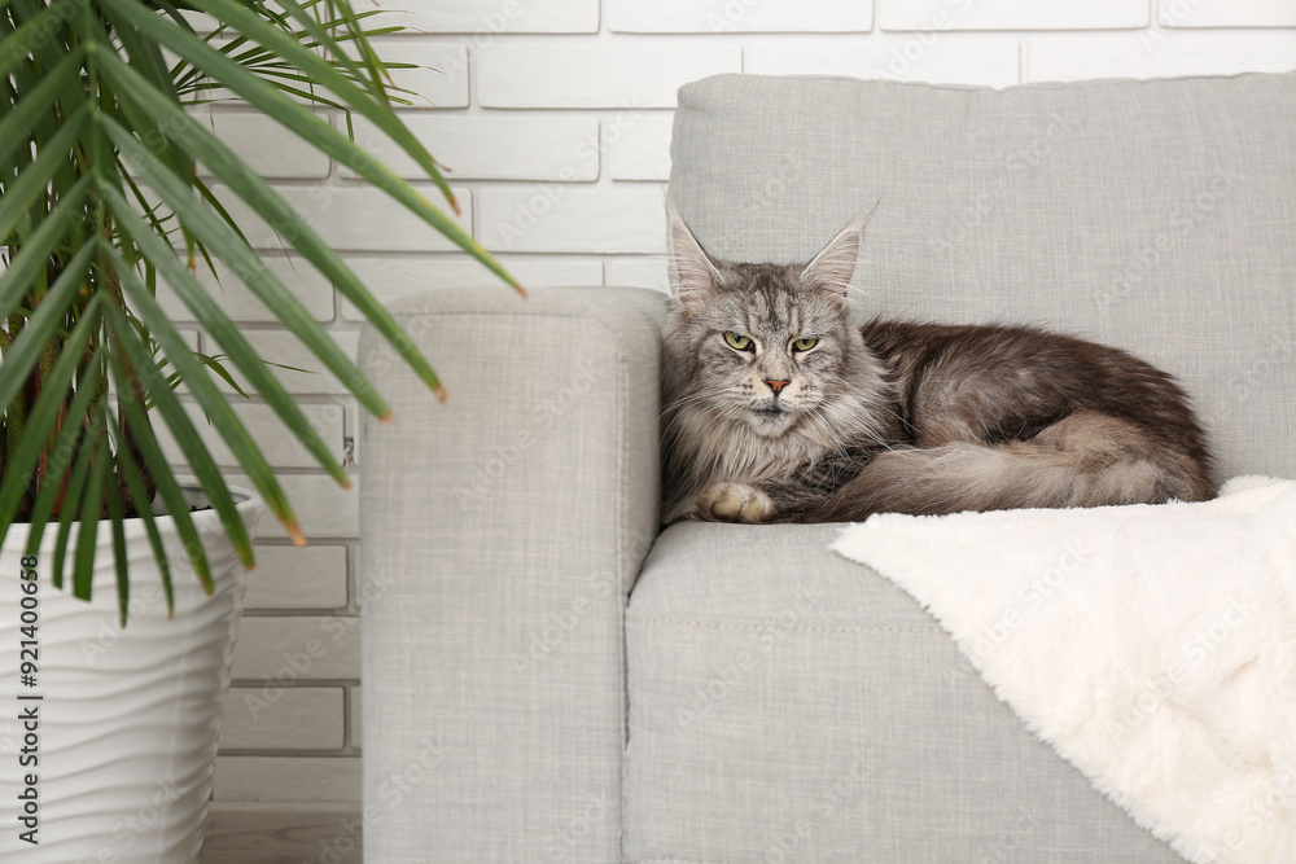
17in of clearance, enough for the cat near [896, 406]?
Yes

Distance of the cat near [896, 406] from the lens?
107.8cm

